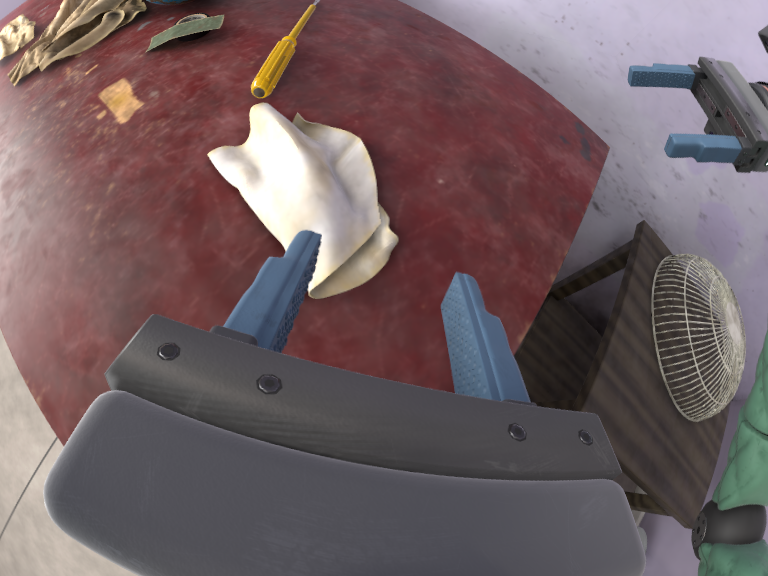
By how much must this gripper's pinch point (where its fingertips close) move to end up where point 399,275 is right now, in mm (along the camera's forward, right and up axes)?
(83, 10, 1)

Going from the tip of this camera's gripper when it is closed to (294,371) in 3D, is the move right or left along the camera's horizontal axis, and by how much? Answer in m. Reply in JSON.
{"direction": "left", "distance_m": 0.017}

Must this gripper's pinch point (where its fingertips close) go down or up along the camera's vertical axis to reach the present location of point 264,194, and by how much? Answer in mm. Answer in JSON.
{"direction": "up", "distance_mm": 55}

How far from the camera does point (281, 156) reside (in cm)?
22.1

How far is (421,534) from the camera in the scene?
0.133ft

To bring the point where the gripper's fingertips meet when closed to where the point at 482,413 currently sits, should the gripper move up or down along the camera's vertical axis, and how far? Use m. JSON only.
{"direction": "down", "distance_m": 0.033}

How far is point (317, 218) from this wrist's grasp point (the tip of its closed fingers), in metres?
0.075

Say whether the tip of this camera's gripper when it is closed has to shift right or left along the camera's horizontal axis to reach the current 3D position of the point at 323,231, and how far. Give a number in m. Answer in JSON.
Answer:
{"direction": "left", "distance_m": 0.037}

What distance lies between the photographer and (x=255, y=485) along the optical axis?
0.040m

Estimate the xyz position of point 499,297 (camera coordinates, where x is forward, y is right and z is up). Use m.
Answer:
(0.247, 0.086, -0.007)

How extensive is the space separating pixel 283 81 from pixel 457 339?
29.0 cm

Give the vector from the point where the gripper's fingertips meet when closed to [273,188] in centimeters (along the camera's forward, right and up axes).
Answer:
(6.2, -7.4, 5.9)

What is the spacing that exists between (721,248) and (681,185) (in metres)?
0.222

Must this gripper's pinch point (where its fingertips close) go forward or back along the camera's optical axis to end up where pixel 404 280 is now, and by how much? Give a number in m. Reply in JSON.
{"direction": "forward", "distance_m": 0.082}

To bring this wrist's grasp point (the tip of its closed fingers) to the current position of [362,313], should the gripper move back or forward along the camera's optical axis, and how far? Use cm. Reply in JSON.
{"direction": "forward", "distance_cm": 6.9}

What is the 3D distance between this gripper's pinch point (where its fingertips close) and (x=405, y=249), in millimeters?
93

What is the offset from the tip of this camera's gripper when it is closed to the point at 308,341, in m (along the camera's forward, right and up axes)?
(0.056, -0.047, -0.041)

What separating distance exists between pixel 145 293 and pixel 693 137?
1.384 ft

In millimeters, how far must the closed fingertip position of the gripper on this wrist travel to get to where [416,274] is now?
88

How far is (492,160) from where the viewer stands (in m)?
0.293
